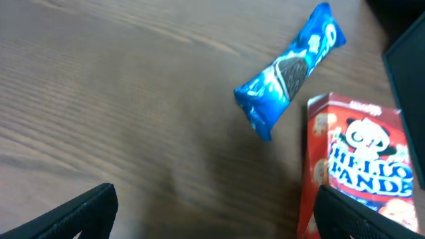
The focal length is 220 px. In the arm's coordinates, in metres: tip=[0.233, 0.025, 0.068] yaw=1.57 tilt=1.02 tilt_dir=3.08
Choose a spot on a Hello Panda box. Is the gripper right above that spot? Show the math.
Hello Panda box: pixel (356, 159)
Where the gripper would land: (202, 220)
Error right in the picture ≈ 0.105 m
Error up in the picture ≈ 0.035 m
Picture right, in the arm's axes = (cos(yaw), sin(yaw)) = (cos(1.57), sin(1.57)) = (0.001, 1.000)
Picture up, in the arm's axes = (-sin(yaw), cos(yaw)) = (-1.000, 0.001)
Move = error right × picture right + error up × picture up = 0.105 × (0.001, 1.000) + 0.035 × (-1.000, 0.001) = (-0.035, 0.105) m
Goal = tip + move = (0.233, 0.025) + (-0.035, 0.105) = (0.198, 0.130) m
Distance to move = √((-0.035)² + 0.105²) = 0.111 m
Lined up (within 0.02 m)? 0.111 ≥ 0.02, so no
